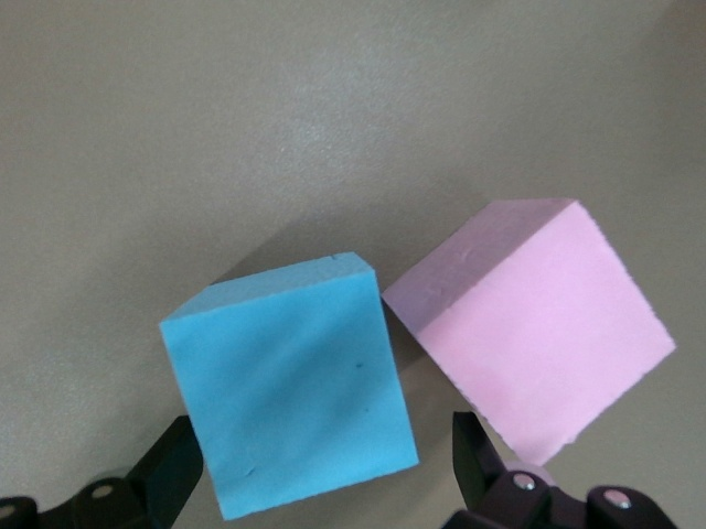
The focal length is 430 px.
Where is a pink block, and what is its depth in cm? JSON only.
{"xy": [525, 305], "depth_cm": 11.6}
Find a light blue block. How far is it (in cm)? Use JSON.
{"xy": [280, 355], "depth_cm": 11.2}
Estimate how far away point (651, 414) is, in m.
0.194
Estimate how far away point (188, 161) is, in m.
0.154
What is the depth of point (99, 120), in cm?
14.9
